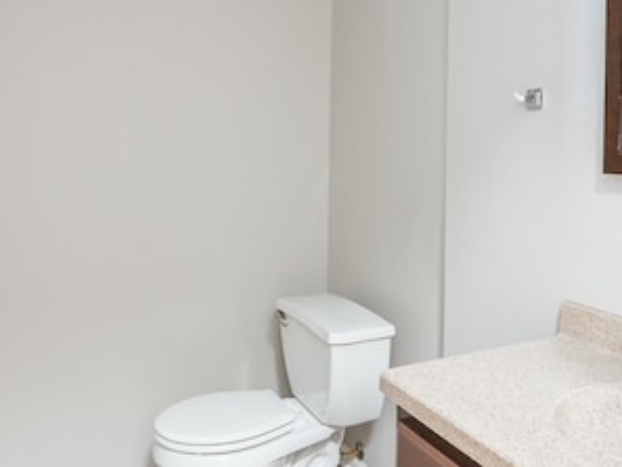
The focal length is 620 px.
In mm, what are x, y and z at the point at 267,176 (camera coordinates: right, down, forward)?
(-164, -237, 2528)

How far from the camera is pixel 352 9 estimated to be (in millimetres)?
2351

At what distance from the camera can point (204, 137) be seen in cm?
241

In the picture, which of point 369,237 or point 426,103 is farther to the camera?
point 369,237

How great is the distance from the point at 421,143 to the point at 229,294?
1.02 m

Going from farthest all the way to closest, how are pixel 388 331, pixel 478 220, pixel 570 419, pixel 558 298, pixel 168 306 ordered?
pixel 168 306, pixel 388 331, pixel 478 220, pixel 558 298, pixel 570 419

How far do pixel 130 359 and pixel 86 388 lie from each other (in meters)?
0.16

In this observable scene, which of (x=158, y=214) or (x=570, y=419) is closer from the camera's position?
(x=570, y=419)

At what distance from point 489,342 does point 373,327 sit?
47 centimetres

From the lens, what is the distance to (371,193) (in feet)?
7.50

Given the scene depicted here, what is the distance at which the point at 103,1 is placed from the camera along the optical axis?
2.21m

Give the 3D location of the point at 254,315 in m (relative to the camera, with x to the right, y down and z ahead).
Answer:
(-0.21, 0.31, 2.57)

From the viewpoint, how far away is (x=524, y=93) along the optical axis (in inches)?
57.0

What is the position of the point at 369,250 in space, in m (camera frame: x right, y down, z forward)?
(0.23, 0.06, 2.32)

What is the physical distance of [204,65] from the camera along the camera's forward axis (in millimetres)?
2369

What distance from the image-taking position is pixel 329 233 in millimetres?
2638

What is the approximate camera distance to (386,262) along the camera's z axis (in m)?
2.21

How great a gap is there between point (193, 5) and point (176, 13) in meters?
0.07

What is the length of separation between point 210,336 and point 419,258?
0.94m

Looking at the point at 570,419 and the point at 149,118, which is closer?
the point at 570,419

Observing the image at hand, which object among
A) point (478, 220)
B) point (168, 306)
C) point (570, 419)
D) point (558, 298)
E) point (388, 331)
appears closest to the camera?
point (570, 419)

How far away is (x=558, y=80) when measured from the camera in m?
1.35

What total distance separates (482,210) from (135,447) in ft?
5.21
